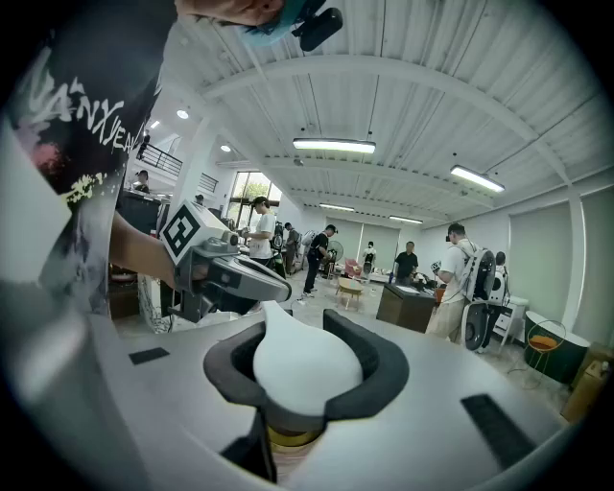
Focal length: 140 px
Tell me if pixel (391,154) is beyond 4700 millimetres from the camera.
Nope
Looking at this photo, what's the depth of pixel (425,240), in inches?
The camera is 187.8 inches from pixel (425,240).
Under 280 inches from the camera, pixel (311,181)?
Yep
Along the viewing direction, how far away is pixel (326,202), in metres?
It's roughly 4.816 metres from the lens.
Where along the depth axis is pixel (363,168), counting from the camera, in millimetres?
Close to 2520 millimetres.
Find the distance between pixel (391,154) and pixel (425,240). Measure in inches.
Close to 174.0 inches.
